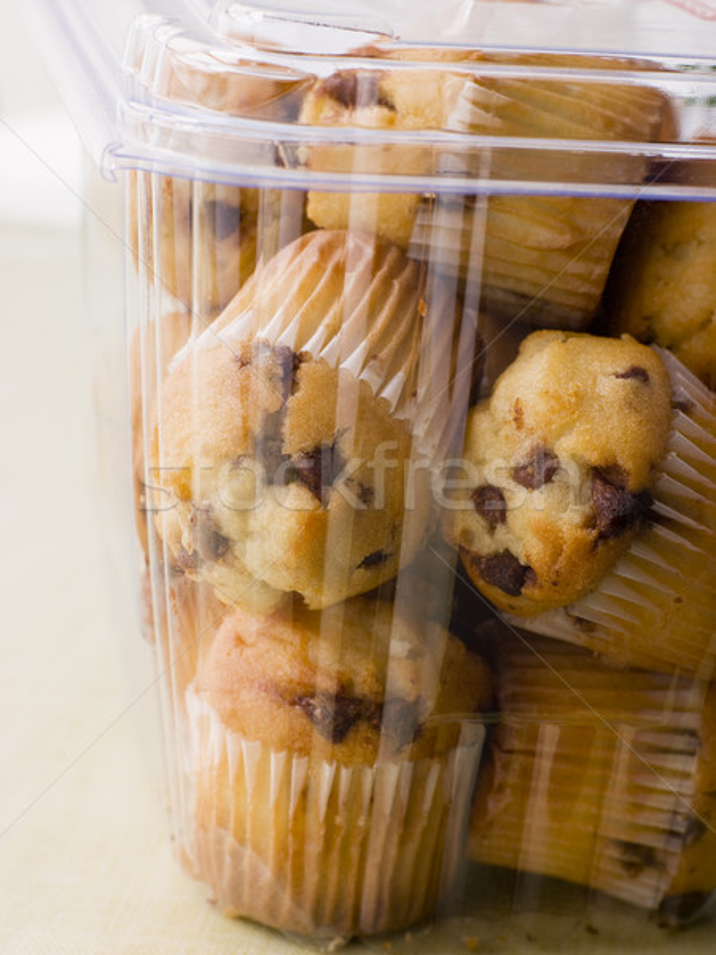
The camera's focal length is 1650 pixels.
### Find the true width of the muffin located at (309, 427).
5.3 centimeters.

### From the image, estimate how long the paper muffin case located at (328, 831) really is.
4.1 centimeters.

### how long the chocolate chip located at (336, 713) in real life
1.3 centimeters.

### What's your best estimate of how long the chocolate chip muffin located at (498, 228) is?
4.7 centimeters.

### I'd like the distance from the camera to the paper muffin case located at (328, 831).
24.5 centimeters.

